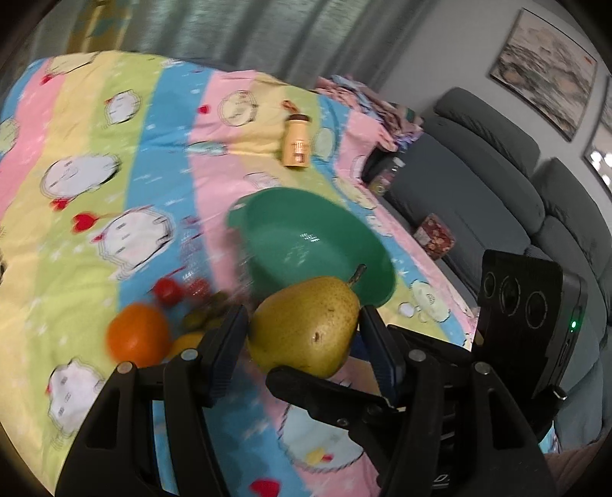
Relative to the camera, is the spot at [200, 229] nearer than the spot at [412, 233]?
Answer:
yep
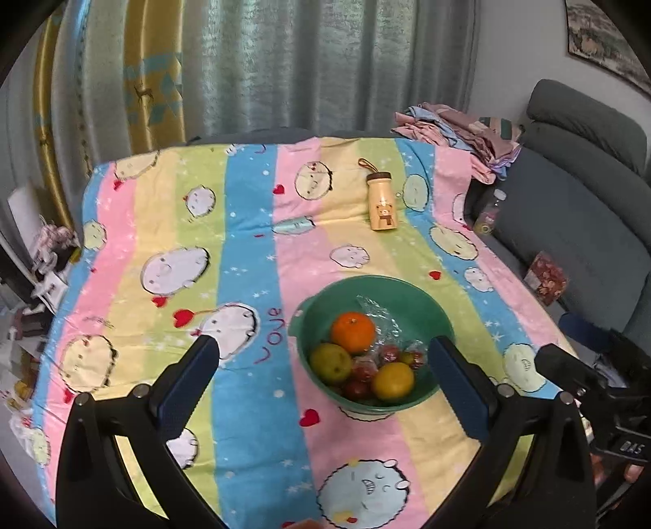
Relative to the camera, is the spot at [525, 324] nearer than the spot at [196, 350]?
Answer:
nope
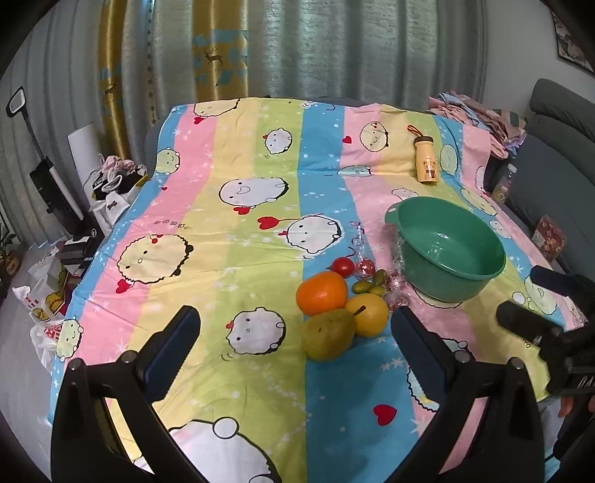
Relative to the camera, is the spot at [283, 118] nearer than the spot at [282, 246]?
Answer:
nope
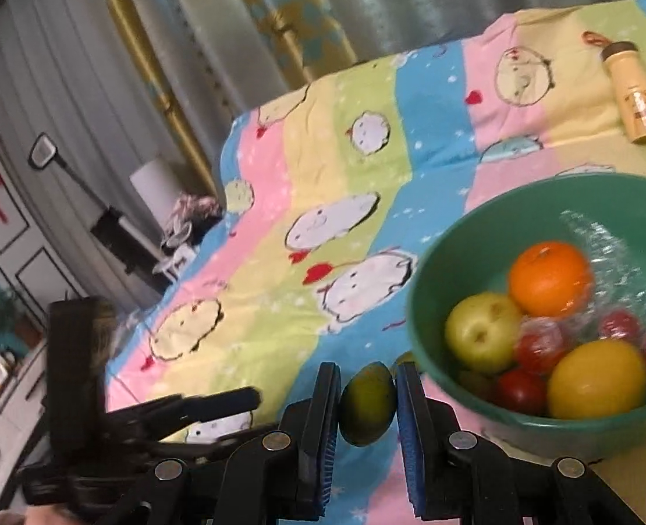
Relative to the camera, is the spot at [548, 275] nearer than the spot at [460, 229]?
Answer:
yep
